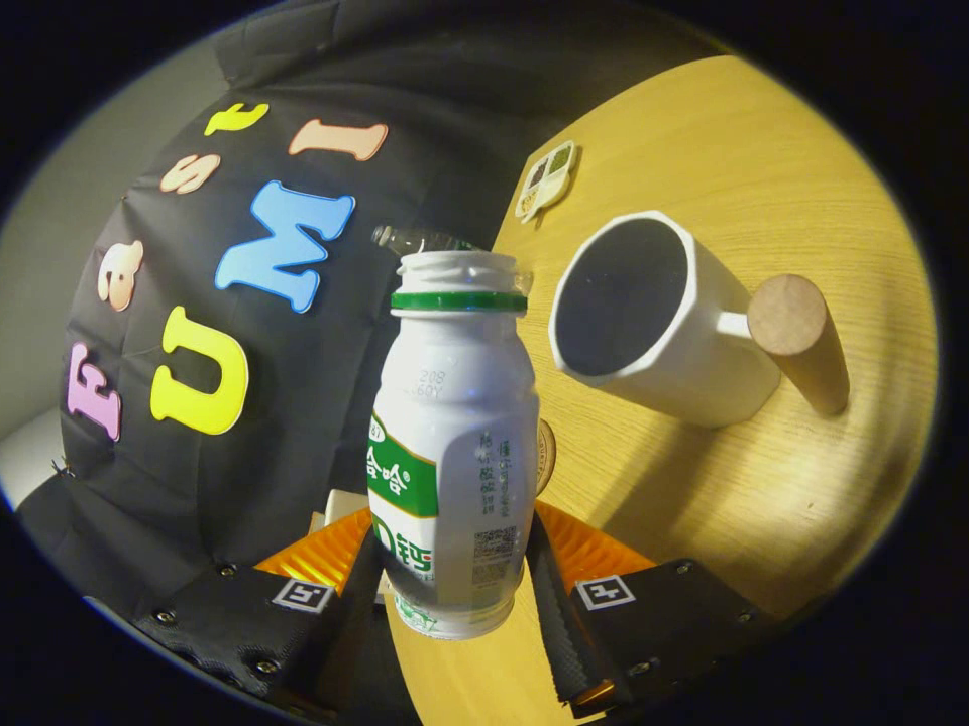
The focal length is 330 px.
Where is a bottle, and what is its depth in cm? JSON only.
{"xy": [453, 444], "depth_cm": 8.0}
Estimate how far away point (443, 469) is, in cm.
8.1
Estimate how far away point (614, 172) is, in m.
0.308
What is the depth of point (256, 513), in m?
0.618
